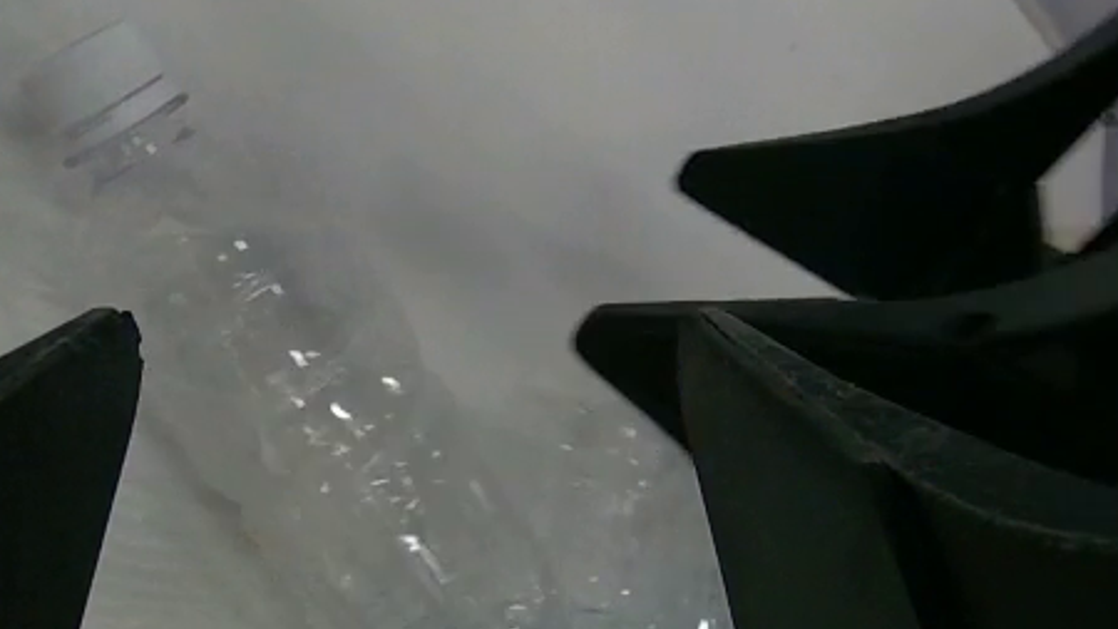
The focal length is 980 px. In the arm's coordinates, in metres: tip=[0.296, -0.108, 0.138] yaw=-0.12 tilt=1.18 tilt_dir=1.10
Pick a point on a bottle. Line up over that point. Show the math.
Bottle: at (294, 396)
Going straight down, the gripper lands at: (104, 354)
Offset right in the picture ≈ 0.056 m
Offset up in the picture ≈ -0.010 m
Picture right, in the arm's axes = (cos(yaw), sin(yaw)) = (cos(-0.12), sin(-0.12)) = (0.993, -0.120)
Picture up, in the arm's axes = (-sin(yaw), cos(yaw)) = (0.120, 0.993)
Move = offset right × picture right + offset up × picture up = 0.056 × (0.993, -0.120) + (-0.010) × (0.120, 0.993) = (0.054, -0.017) m
Target = tip + move = (0.296, -0.108) + (0.054, -0.017) = (0.350, -0.125) m
Distance to move = √(0.054² + (-0.017)²) = 0.057 m
Lined up to begin with (within 0.02 m)? 0.057 ≥ 0.02, so no
